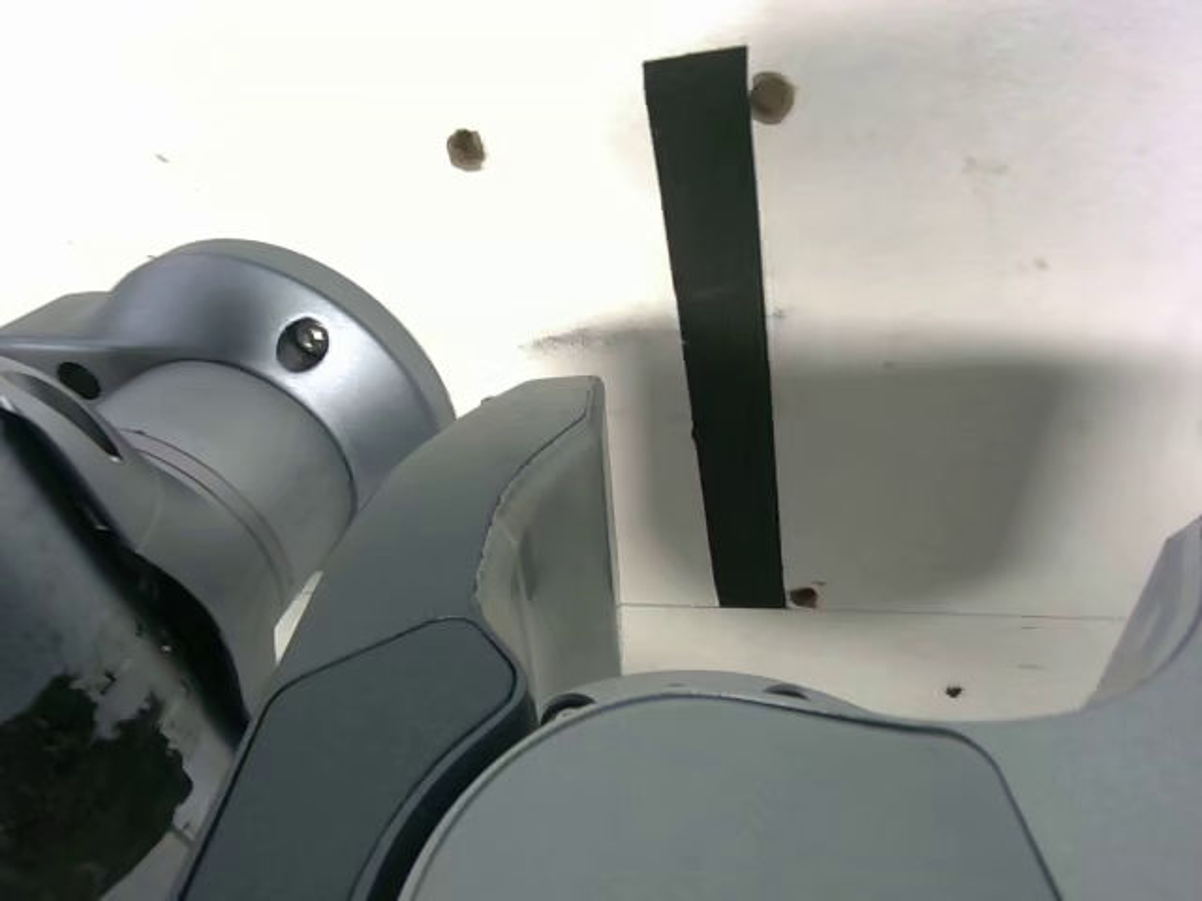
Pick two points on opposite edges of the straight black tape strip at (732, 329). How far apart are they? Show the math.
True size ≈ 1.9 cm
Edges: (683, 333), (765, 327)
Size in pixels = √((765 − 683)² + (333 − 327)²) = 82 px
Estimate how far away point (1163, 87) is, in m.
0.127
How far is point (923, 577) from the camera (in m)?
0.200
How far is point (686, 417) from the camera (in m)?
0.186
